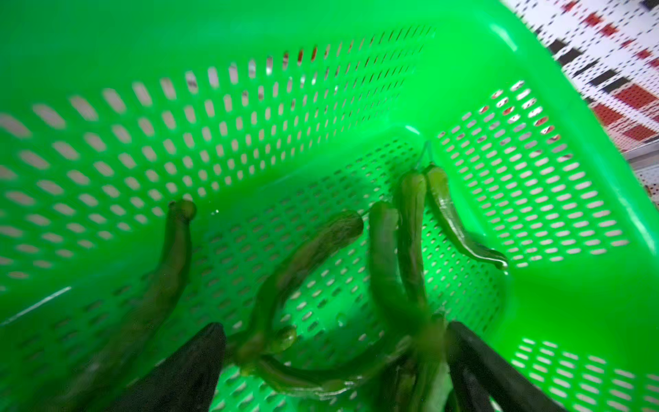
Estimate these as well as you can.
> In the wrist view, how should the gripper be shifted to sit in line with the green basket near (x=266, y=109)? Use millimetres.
Left 32mm, up 76mm
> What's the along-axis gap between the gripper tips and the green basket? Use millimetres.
58mm
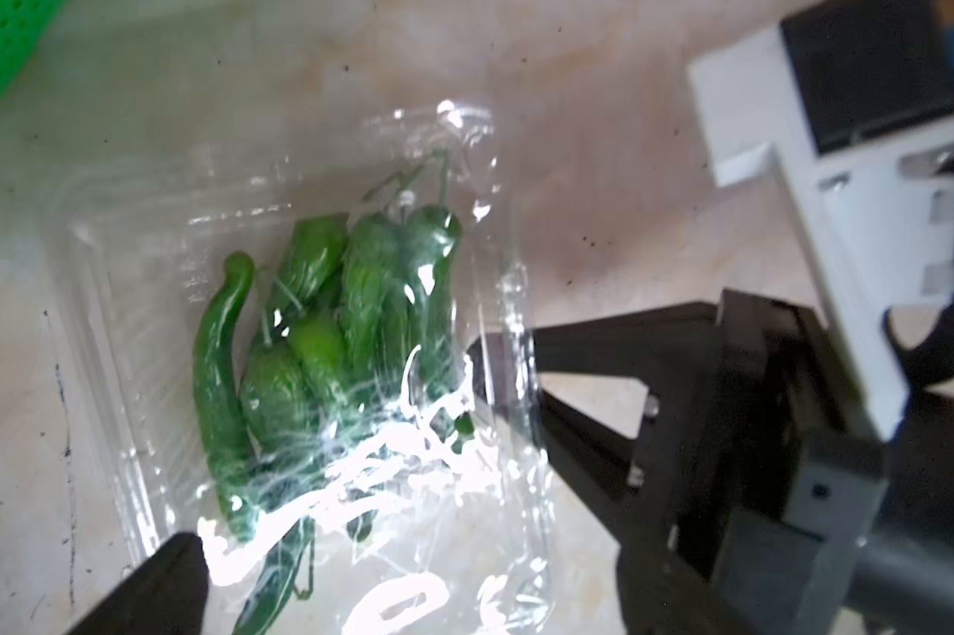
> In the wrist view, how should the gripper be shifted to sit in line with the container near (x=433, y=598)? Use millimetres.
Right 14mm, down 159mm
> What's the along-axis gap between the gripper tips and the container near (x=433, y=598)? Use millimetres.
92mm
